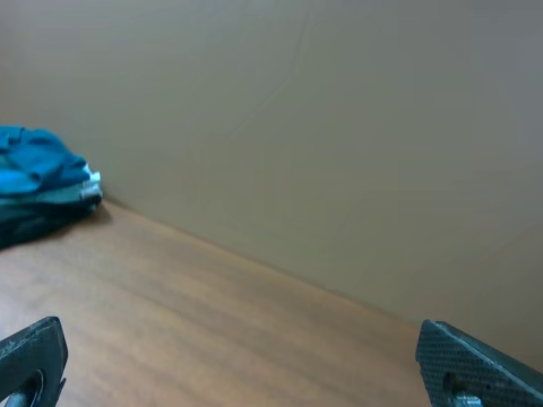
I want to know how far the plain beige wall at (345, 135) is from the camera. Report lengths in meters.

0.584 m.

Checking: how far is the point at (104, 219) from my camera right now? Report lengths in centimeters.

68.0 cm.

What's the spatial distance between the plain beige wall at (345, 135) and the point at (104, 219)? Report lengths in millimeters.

465 mm.

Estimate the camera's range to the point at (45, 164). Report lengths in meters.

0.594 m.

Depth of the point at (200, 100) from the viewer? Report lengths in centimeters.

64.5 cm.

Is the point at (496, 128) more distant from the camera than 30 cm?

Yep.

